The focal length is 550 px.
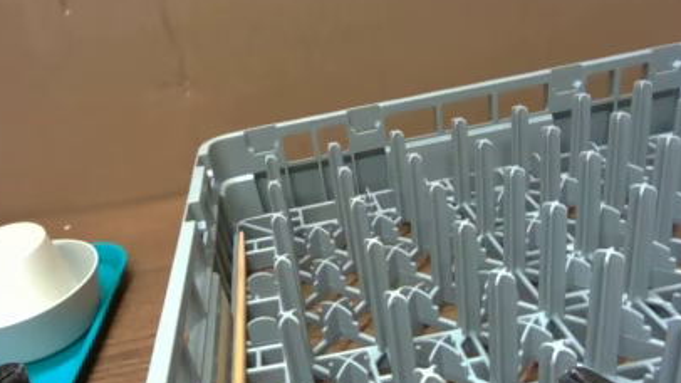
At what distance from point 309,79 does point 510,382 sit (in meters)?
0.393

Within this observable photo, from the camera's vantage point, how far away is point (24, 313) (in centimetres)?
38.1

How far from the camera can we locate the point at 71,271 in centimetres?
41.7

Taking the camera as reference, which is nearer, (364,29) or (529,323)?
(529,323)

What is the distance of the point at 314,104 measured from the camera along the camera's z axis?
60.5 cm

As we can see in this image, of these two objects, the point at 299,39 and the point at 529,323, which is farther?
the point at 299,39

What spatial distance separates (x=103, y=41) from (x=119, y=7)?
0.135 feet

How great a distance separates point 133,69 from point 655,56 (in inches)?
19.75

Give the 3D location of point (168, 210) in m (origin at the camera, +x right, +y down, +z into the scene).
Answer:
(-0.195, 0.022, 0.601)

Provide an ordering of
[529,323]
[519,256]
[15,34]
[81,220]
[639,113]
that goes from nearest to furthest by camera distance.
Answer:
[529,323], [519,256], [639,113], [15,34], [81,220]

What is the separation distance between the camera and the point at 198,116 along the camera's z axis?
1.972 ft

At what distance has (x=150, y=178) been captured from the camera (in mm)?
630

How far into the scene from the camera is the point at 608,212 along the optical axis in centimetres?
40.7

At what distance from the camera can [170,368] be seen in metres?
0.218

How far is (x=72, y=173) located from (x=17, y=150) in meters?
0.068

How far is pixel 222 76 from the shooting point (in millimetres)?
583

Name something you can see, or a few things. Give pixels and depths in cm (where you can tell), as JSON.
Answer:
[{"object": "rack", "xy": [517, 283]}, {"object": "thin wooden stick", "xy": [239, 341], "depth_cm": 35.0}, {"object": "bowl", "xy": [36, 314], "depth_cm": 36.3}]

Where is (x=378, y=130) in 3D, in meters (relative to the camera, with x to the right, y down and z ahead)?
(0.033, -0.055, 0.500)
